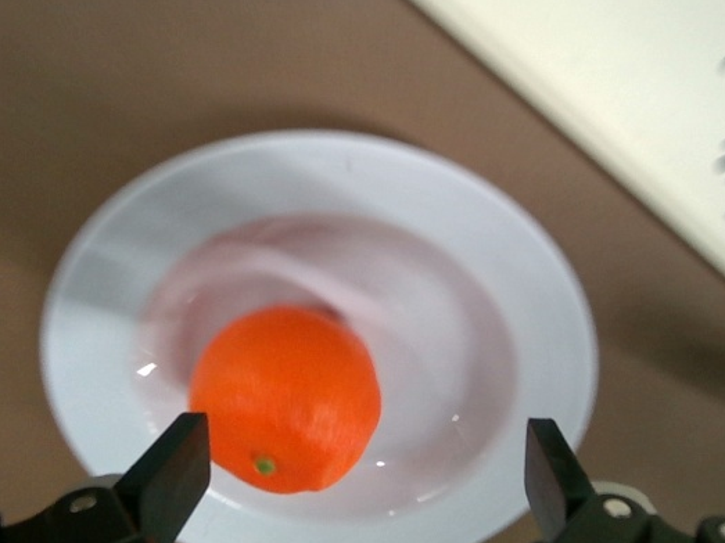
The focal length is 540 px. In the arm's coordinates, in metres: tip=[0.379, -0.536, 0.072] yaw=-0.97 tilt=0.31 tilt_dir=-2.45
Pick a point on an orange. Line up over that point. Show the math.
Orange: at (284, 396)
Going straight down, the gripper lands at: (372, 326)
Gap right in the picture ≈ -0.029 m
Gap up in the picture ≈ 0.002 m
Picture right, in the arm's axes = (cos(yaw), sin(yaw)) = (cos(-0.97), sin(-0.97)) = (0.565, -0.825)
Picture up, in the arm's axes = (-sin(yaw), cos(yaw)) = (0.825, 0.565)
Move = gap right · picture right + gap up · picture up = -0.029 · (0.565, -0.825) + 0.002 · (0.825, 0.565) = (-0.015, 0.025) m
New position = tip + move = (0.379, -0.536) + (-0.015, 0.025) = (0.364, -0.511) m
Distance to move = √((-0.015)² + 0.025²) = 0.029 m
Lined up before moving (within 0.02 m)? 0.029 ≥ 0.02, so no
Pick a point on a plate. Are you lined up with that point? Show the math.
Plate: at (537, 308)
Going straight down, the gripper lands at: (372, 326)
Gap right in the picture ≈ 0.065 m
Gap up in the picture ≈ 0.015 m
Picture right, in the arm's axes = (cos(yaw), sin(yaw)) = (cos(-0.97), sin(-0.97)) = (0.565, -0.825)
Picture up, in the arm's axes = (-sin(yaw), cos(yaw)) = (0.825, 0.565)
Move = gap right · picture right + gap up · picture up = 0.065 · (0.565, -0.825) + 0.015 · (0.825, 0.565) = (0.049, -0.045) m
New position = tip + move = (0.379, -0.536) + (0.049, -0.045) = (0.428, -0.581) m
Distance to move = √(0.049² + (-0.045)²) = 0.067 m
Lined up (within 0.02 m)? 0.067 ≥ 0.02, so no
